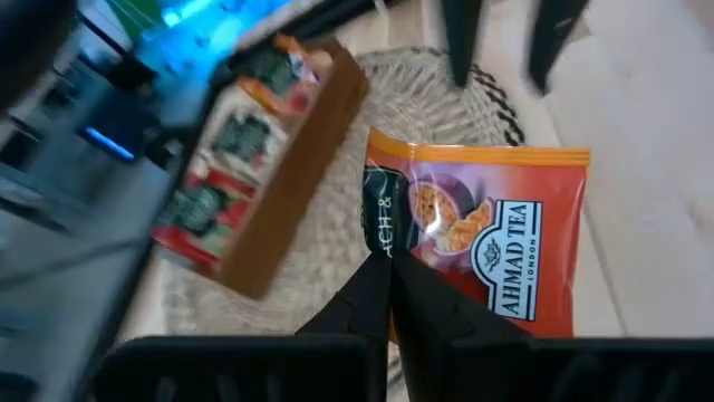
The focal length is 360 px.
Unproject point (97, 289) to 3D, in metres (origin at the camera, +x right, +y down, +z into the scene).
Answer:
(-1.657, 0.539, 2.267)

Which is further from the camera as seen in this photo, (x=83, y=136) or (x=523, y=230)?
(x=83, y=136)

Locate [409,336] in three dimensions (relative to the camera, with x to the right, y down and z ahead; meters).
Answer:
(0.011, 0.029, 0.080)

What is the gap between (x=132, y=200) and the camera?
107.19 inches

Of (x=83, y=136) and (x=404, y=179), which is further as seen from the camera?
(x=83, y=136)

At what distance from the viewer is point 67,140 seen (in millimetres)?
2902

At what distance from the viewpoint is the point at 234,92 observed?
574 mm

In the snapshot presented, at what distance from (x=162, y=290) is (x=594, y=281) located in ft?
1.290

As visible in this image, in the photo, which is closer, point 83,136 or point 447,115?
point 447,115

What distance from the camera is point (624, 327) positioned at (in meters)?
0.169

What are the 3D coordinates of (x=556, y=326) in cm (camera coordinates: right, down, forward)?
(5.2, 3.2, 9.5)

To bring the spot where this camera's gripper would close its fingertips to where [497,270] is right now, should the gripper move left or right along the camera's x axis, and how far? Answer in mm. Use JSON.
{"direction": "right", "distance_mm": 28}

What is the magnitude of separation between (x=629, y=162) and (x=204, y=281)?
35.4 centimetres

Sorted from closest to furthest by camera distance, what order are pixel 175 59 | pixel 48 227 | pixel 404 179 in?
pixel 404 179, pixel 48 227, pixel 175 59

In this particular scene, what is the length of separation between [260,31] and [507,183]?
673mm

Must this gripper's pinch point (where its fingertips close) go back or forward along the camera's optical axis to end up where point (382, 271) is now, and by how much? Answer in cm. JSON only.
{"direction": "back", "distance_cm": 2.2}

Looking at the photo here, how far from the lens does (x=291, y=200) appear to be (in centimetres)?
31.0

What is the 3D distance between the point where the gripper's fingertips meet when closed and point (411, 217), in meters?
0.016

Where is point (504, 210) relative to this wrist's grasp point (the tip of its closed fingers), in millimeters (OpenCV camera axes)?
(32, -17, -6)

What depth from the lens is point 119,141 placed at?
9.684ft

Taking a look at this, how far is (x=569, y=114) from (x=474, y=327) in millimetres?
234

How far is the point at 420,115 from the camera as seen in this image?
0.312 meters

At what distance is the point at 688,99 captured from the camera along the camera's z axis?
0.207 m

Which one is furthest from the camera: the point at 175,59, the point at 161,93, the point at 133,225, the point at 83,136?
the point at 175,59

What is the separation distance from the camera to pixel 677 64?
0.728ft

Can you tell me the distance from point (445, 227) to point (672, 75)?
0.719 ft

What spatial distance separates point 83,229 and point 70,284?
59.3 cm
